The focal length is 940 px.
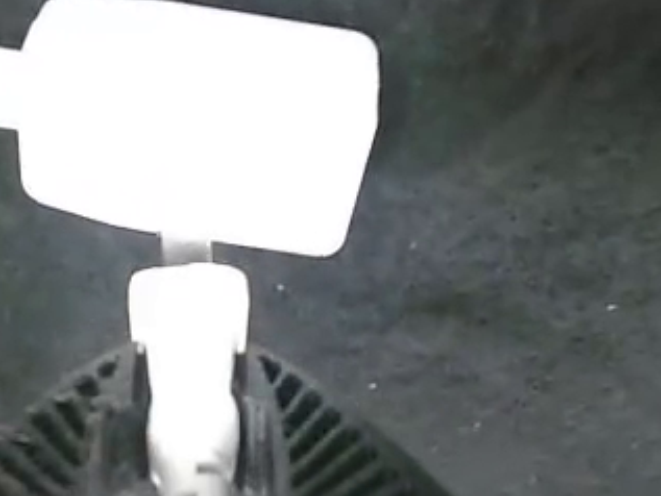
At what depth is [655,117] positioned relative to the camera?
148 millimetres

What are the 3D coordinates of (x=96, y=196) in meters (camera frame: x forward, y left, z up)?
(0.135, 0.034, 0.007)

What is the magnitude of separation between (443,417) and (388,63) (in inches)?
3.50

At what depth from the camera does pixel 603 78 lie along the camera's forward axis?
0.143 meters

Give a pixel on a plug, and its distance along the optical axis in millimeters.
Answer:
[188,369], 125 millimeters

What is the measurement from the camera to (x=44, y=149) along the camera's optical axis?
5.18 inches

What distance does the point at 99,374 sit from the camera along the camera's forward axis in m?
0.124

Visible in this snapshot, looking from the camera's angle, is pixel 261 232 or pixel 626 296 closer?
pixel 261 232

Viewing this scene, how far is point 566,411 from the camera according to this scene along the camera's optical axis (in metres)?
0.200

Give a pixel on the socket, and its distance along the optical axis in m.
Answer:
[192, 130], 0.129 m

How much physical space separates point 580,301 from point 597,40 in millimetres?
55

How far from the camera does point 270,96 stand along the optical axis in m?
0.127

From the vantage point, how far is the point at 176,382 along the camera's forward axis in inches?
4.90

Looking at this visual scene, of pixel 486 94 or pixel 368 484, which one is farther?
pixel 486 94

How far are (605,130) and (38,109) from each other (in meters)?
0.085

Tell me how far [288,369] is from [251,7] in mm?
51

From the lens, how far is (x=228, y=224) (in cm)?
13.7

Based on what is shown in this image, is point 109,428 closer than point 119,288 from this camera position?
Yes

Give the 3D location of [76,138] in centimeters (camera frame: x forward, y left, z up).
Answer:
(13.0, 3.6, 1.5)
